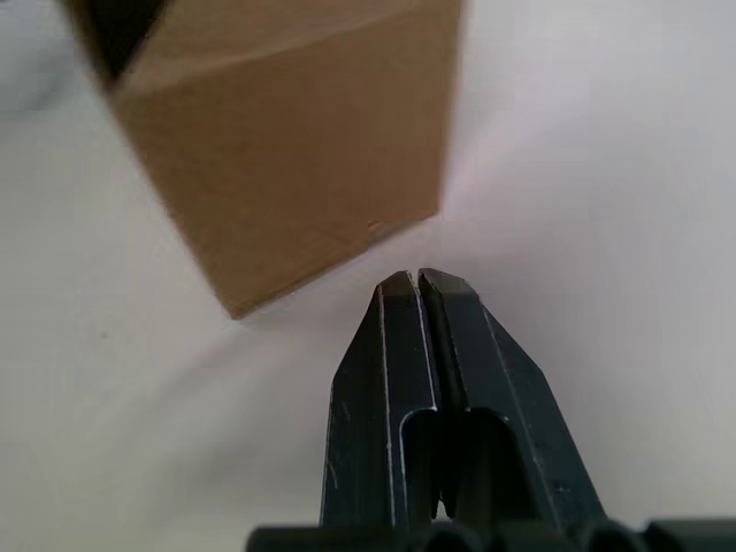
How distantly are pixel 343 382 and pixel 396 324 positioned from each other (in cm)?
1.2

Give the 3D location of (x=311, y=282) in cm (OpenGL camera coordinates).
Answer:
(-1.5, -0.2, -11.5)

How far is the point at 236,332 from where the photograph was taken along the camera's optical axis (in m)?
0.108

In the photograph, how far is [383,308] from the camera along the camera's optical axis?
0.076 metres

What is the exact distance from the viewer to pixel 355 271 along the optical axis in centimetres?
11.6

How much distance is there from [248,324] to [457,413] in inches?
2.53

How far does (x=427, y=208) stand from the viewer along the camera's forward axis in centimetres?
12.2

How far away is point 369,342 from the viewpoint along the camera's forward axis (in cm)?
7.0

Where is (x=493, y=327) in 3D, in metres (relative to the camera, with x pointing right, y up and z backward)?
(0.020, -0.009, -0.071)

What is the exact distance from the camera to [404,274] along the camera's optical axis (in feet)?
0.277

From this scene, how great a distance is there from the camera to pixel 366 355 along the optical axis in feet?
0.222

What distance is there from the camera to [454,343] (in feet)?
0.217

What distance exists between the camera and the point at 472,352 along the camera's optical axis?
0.065 metres

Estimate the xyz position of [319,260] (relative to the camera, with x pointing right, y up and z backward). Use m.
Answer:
(-0.012, 0.003, -0.110)
